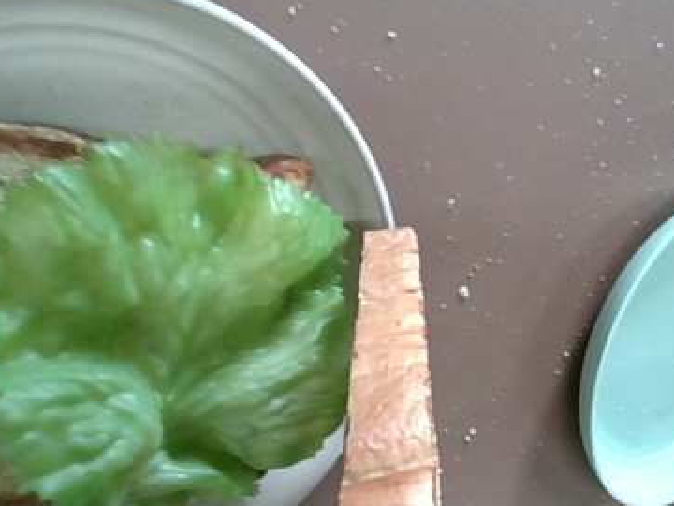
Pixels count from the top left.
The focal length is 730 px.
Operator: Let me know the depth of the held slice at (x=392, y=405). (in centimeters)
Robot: I'd say 14 cm.
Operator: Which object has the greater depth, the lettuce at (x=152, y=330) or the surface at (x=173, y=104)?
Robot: The farther one is the surface at (x=173, y=104).
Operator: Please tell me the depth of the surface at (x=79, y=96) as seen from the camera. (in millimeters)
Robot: The surface at (x=79, y=96) sits about 224 mm away.
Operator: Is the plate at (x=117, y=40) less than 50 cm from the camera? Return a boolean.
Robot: true
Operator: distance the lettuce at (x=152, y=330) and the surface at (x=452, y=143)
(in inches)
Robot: 6 in
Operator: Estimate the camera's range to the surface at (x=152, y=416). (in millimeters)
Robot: Its depth is about 192 mm.
